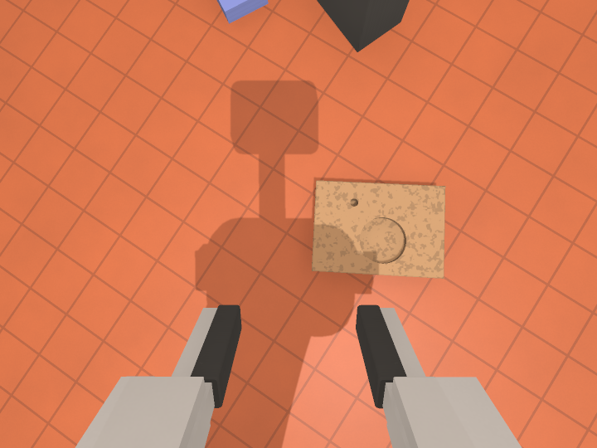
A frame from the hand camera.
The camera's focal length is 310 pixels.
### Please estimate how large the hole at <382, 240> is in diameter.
about 0.026 metres

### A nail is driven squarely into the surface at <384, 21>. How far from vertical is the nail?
about 90 deg

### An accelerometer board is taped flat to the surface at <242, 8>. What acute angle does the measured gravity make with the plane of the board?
about 1 deg

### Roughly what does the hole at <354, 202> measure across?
about 0.005 metres

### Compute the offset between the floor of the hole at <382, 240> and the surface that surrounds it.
about 0.004 metres

